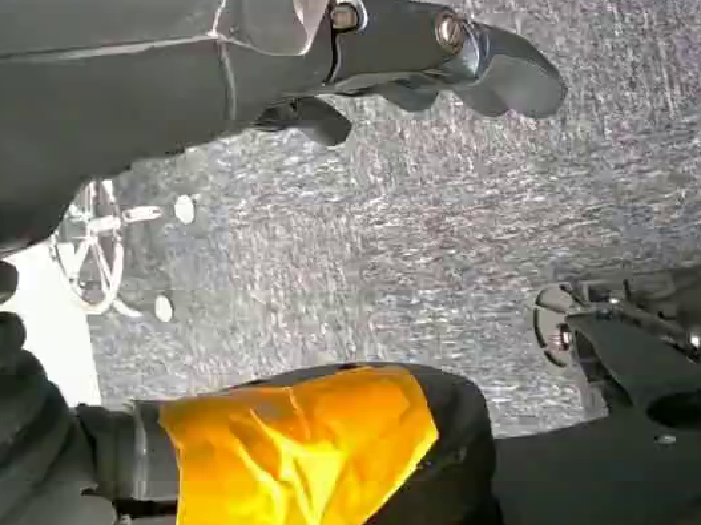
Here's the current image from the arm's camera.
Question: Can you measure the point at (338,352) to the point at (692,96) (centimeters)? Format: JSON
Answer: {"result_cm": 42.3}

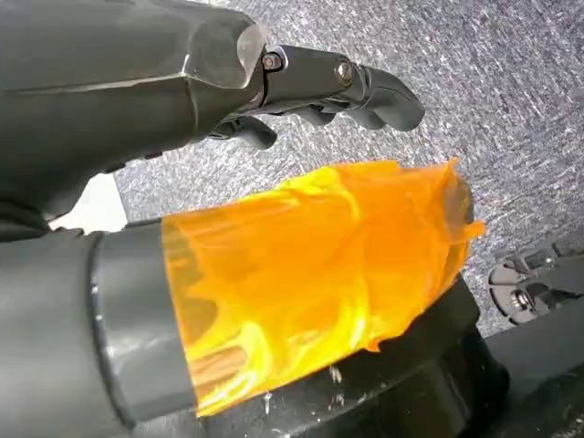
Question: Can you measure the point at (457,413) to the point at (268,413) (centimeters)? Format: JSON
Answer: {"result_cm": 3.8}

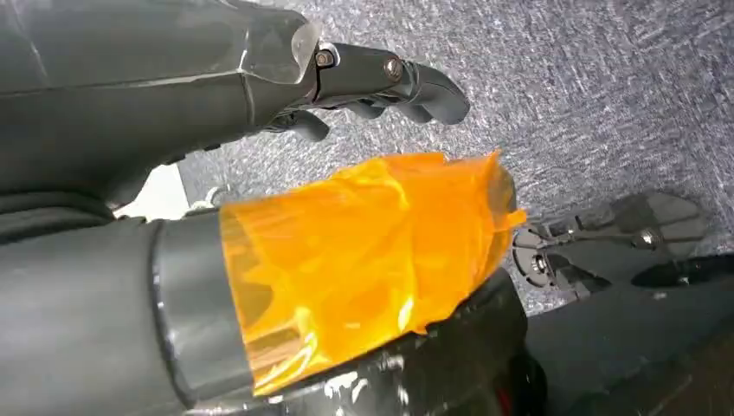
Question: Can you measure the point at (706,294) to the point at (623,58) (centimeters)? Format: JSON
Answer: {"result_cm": 32.9}

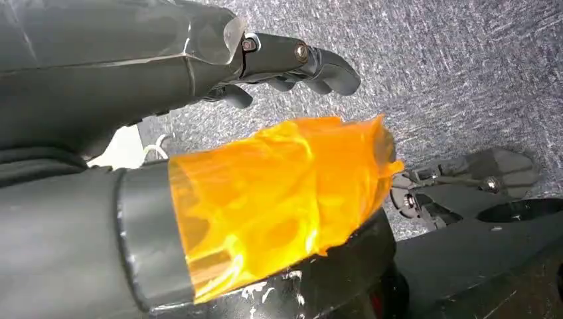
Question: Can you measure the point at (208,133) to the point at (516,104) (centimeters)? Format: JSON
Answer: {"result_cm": 60.8}

